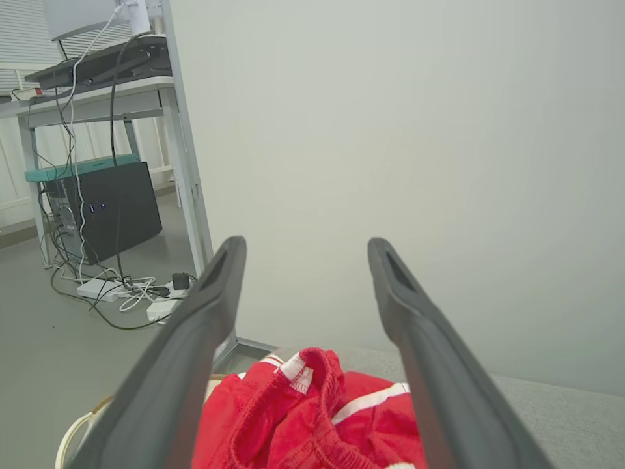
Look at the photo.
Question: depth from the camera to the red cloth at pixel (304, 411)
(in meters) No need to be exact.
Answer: 0.22m

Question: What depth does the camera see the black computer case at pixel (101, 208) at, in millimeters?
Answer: 1506mm

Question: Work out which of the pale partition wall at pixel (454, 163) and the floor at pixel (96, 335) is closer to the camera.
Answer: the pale partition wall

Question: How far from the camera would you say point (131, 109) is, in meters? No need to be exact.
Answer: 0.91m

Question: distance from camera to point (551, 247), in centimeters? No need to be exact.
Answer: 50cm

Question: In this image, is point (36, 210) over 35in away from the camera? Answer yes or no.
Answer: yes

